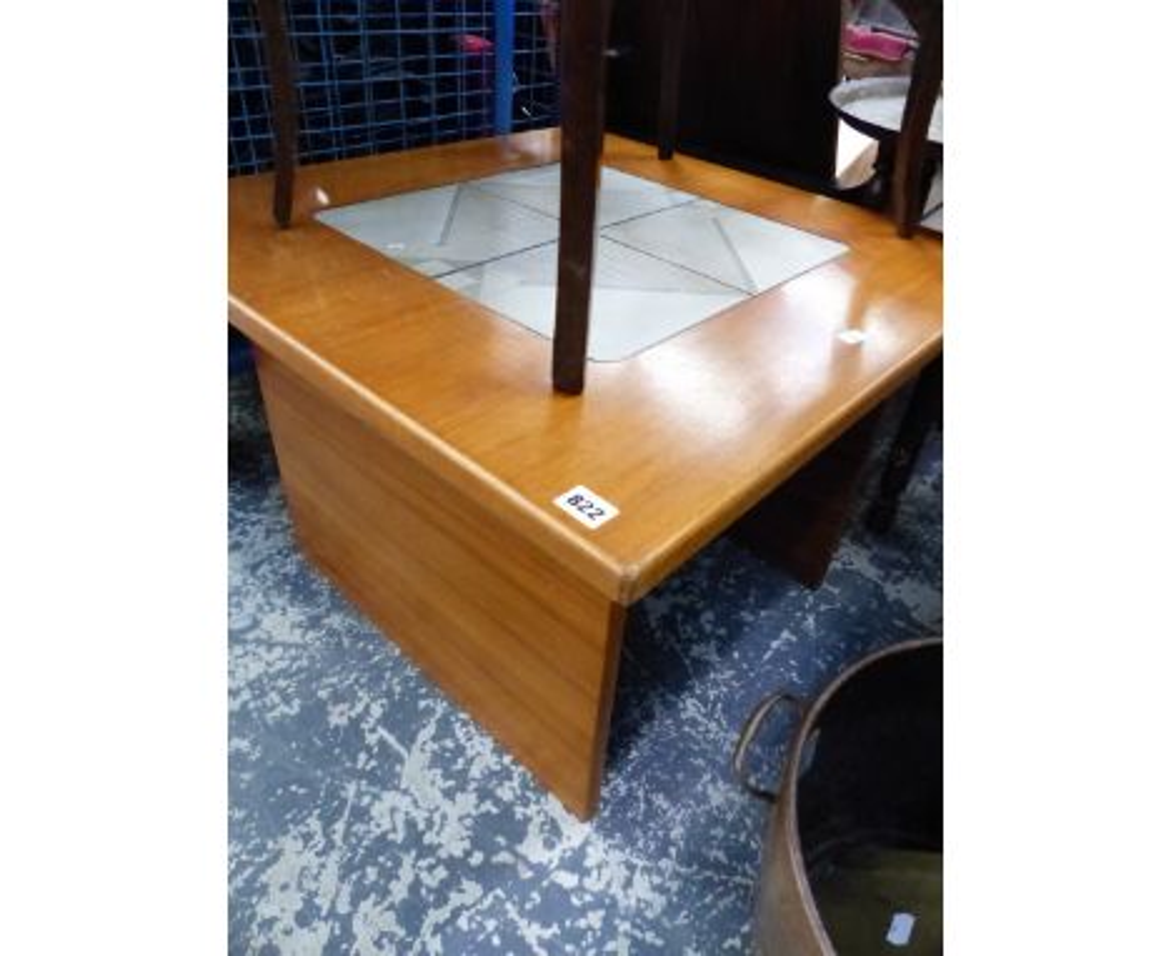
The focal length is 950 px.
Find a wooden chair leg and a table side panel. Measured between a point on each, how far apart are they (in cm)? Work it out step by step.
Wooden chair leg: pixel (917, 126), depth: about 104.9 cm
Table side panel: pixel (454, 589), depth: about 91.0 cm
Offset across the image: about 69.9 cm
Depth offset = 104.9 - 91.0 = 13.9 cm
Distance = sqrt(offset across the image^2 + depth offset^2) = sqrt(69.9^2 + 13.9^2) = 71.3 cm
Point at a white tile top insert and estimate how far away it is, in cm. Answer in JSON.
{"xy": [634, 254], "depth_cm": 103.5}
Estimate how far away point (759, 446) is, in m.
0.738
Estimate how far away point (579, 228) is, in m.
0.680
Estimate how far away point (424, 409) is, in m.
0.754
